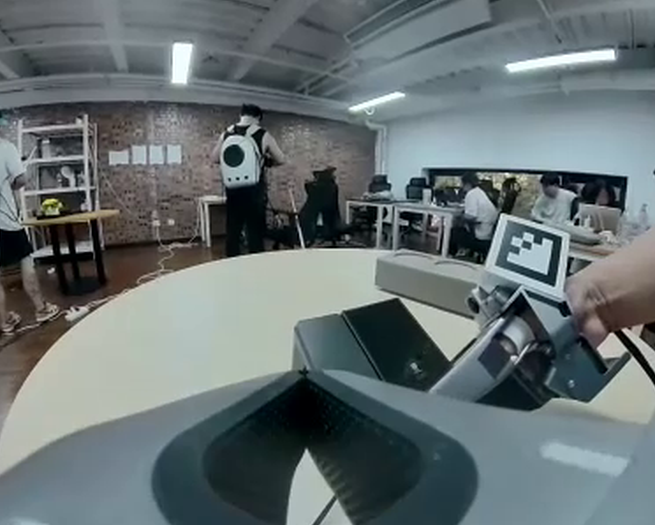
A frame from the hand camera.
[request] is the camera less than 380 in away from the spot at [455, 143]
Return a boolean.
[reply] true
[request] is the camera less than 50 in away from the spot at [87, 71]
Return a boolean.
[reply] false
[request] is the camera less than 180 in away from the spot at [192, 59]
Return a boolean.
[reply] true
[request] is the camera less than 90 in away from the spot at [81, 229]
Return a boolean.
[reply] false
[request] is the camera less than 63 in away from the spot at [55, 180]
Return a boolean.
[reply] false
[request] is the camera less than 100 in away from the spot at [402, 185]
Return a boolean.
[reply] false
